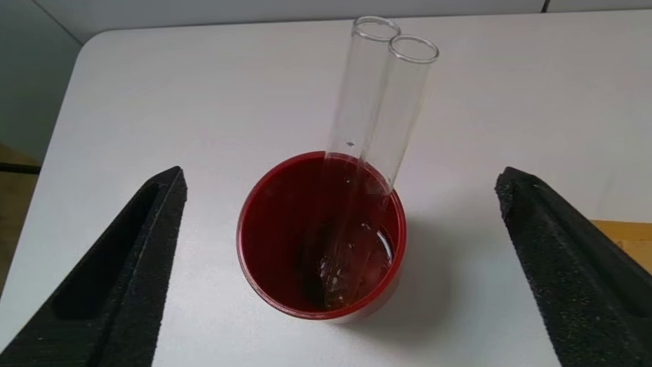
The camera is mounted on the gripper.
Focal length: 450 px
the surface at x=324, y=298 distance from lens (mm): 284
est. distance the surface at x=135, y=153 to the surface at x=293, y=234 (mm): 166
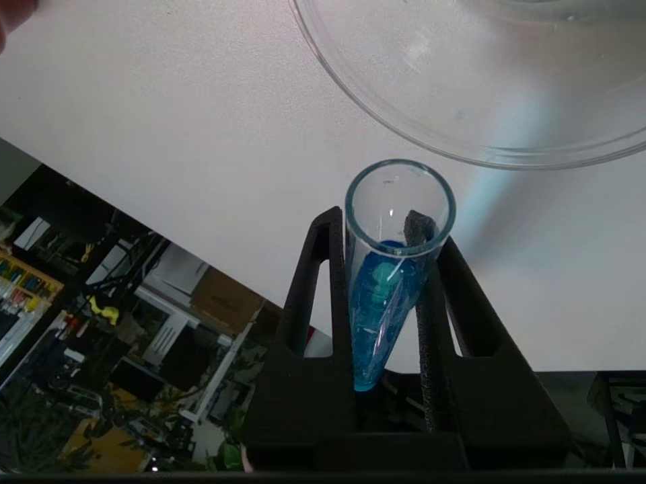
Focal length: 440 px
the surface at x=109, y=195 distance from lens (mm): 433
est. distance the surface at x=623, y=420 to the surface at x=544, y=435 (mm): 305
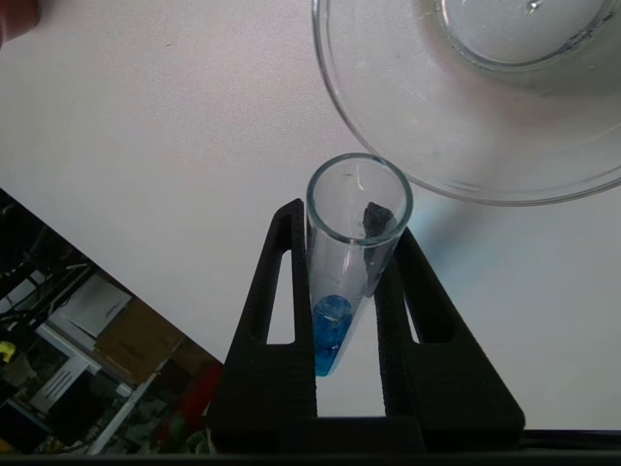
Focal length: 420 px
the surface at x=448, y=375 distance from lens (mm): 75
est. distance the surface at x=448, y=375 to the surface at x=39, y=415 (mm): 2893
